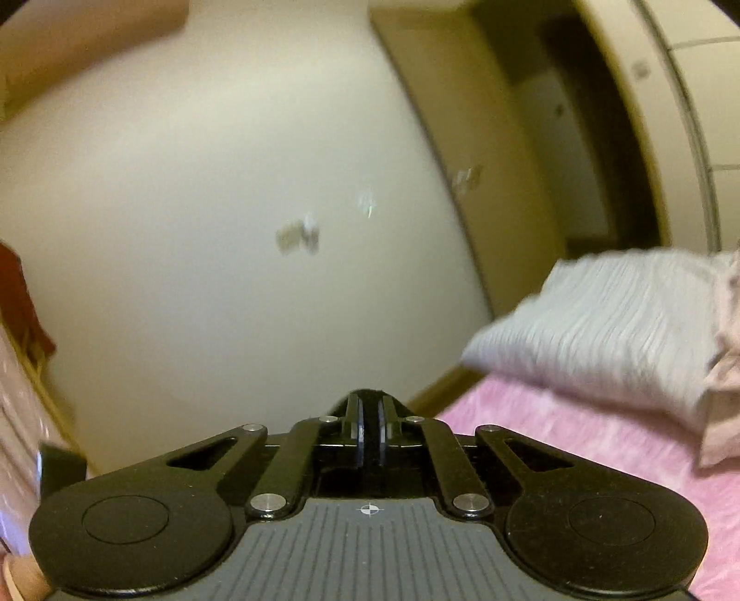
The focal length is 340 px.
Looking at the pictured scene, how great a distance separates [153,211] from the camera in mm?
1112

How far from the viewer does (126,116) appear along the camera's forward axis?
97.4cm

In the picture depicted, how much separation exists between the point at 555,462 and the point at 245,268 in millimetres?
1383

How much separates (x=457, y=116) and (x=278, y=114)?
0.912 meters

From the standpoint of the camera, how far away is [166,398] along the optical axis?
1207 mm

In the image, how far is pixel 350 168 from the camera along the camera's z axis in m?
1.451

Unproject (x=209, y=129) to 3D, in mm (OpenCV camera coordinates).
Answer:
(-670, -784, 1158)

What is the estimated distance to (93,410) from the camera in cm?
104.5

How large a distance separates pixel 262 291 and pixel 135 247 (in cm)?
57.0

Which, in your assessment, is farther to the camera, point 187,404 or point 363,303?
point 363,303

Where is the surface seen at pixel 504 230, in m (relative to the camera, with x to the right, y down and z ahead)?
(0.736, -0.484, 1.759)

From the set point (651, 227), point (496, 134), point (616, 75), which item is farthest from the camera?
point (651, 227)

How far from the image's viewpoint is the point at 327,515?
0.054 metres

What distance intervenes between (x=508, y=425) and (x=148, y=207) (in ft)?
4.625

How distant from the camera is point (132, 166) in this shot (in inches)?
40.86

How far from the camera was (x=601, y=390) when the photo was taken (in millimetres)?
544

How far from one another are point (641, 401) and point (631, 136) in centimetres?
253.3

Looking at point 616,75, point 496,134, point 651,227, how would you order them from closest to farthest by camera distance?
point 616,75 < point 496,134 < point 651,227

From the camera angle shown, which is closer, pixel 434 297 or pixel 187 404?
pixel 187 404

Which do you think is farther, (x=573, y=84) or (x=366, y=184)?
(x=573, y=84)

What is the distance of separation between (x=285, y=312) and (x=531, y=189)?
1.602 meters

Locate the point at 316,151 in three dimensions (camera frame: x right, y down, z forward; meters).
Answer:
(-0.242, -0.731, 1.372)

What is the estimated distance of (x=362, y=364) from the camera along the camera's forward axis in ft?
5.157
